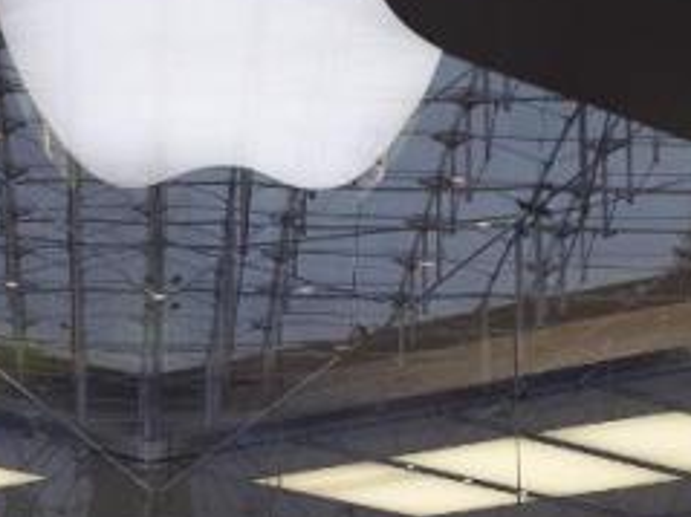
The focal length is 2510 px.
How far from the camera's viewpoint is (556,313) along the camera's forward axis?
9501 mm

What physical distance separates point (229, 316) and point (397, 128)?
93 cm

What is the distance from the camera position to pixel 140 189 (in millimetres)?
8807

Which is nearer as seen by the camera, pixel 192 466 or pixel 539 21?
pixel 192 466

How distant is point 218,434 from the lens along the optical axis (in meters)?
8.86

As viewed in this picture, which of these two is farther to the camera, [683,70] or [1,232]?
[683,70]

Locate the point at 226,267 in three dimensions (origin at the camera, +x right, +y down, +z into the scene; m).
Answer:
(-0.42, 0.03, 8.83)

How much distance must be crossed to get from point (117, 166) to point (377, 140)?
3.08 ft

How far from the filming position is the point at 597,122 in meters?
9.84

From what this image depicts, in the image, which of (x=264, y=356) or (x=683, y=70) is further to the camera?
(x=683, y=70)

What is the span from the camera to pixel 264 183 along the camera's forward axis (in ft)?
29.2

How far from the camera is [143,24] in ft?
28.6

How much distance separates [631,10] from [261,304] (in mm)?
3037

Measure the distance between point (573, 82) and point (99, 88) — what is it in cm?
197

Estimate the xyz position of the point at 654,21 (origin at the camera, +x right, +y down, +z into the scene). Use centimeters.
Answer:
(133, -102, 1093)

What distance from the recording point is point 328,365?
9032 millimetres

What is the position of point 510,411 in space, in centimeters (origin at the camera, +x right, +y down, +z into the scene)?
(61, 57, 943)

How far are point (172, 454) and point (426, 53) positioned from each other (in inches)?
69.9

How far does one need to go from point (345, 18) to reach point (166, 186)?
867 millimetres

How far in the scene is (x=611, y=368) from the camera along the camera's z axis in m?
10.1

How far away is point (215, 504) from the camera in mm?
8812
